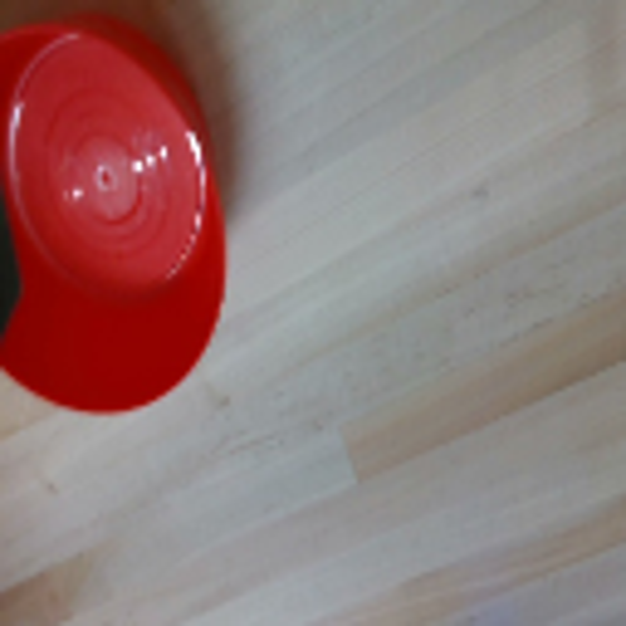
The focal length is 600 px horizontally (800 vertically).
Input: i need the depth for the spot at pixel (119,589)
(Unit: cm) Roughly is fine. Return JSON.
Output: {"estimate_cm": 38}
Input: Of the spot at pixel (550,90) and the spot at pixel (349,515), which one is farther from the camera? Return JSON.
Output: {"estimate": "spot at pixel (349,515)"}
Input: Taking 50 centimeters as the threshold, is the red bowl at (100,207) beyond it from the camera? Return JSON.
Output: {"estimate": false}
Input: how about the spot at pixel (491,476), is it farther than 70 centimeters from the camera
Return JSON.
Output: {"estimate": false}
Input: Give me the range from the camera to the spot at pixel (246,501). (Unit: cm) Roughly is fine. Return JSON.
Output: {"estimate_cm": 36}
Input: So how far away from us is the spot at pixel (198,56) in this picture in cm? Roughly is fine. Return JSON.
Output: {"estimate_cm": 25}
